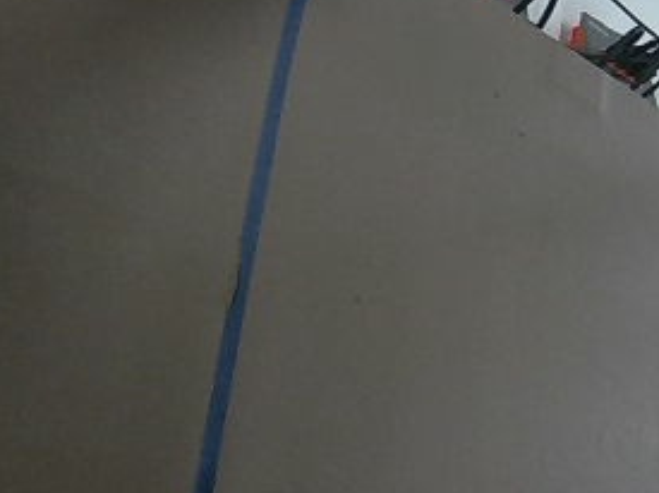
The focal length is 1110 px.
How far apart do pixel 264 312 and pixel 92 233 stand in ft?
0.315

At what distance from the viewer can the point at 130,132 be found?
0.500m

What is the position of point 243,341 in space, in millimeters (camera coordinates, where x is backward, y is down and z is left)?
(-527, 44, 40)

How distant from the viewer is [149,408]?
0.492 metres

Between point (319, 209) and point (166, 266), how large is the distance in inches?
3.78

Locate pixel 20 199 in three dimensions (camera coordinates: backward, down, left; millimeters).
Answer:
(-464, -19, 124)

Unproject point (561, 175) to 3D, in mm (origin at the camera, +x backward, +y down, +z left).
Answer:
(-706, -45, -149)

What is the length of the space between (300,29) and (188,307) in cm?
16.0

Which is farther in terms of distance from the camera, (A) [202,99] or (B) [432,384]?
(B) [432,384]

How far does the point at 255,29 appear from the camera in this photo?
0.552 m

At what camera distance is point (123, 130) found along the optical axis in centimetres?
49.8

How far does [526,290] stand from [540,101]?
0.409 ft

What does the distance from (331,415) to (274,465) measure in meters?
0.042

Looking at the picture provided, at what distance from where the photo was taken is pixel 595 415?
69.9 centimetres

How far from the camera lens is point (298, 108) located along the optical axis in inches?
22.27

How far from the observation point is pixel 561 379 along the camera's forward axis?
681mm

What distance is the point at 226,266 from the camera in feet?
1.726

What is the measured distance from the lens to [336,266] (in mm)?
571

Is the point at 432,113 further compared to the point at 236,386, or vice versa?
the point at 432,113

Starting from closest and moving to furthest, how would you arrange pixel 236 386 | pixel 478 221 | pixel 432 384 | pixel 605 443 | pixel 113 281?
pixel 113 281
pixel 236 386
pixel 432 384
pixel 478 221
pixel 605 443

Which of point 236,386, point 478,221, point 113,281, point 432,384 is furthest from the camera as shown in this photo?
point 478,221

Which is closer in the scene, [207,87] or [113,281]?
[113,281]

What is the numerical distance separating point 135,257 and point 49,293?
0.043m
